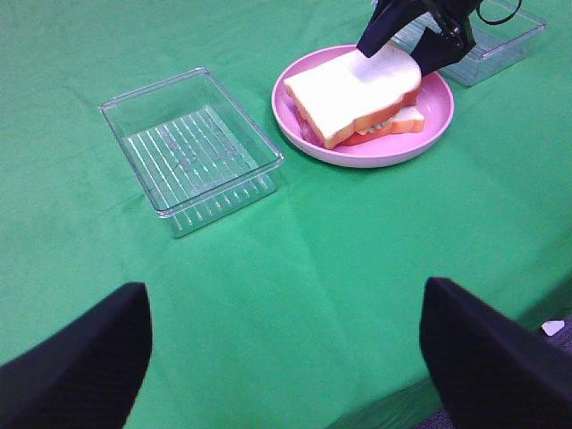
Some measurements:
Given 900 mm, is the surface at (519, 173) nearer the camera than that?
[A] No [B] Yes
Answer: B
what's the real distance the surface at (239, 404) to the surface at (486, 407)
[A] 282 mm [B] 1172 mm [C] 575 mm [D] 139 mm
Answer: A
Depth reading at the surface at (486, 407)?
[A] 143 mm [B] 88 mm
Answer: B
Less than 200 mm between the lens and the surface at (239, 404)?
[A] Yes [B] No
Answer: B
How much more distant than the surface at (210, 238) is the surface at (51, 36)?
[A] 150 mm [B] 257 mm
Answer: B
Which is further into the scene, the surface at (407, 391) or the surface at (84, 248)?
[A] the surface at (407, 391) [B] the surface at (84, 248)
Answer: B
